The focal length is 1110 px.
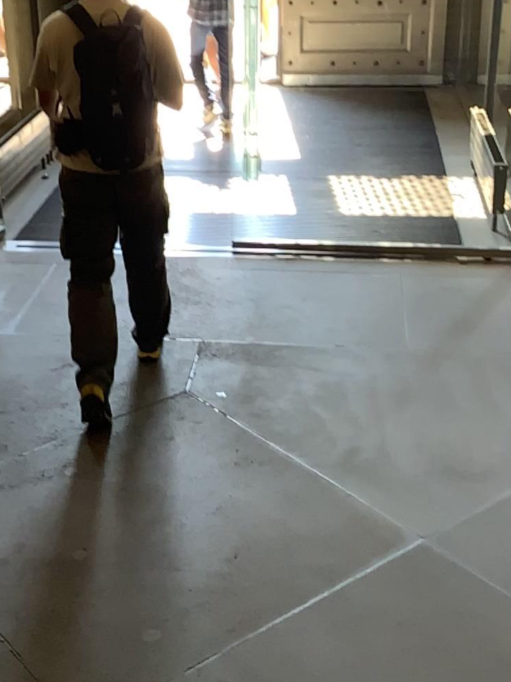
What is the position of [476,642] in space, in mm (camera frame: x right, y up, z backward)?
(598, -815, -3141)

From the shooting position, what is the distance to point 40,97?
12.9 feet

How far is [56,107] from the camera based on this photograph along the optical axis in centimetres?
392

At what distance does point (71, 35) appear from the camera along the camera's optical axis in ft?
12.4

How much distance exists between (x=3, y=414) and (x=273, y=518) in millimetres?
1203

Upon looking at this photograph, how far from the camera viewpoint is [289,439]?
409 cm

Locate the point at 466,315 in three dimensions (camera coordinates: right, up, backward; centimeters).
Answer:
(94, 12, -501)

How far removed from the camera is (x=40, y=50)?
390 centimetres

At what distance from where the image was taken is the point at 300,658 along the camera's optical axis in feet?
10.1

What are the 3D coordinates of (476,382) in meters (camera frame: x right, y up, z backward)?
(0.87, -0.16, -4.47)

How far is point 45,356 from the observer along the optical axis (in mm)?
4666

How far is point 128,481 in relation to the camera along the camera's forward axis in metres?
3.85

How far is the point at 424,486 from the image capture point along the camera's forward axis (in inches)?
151
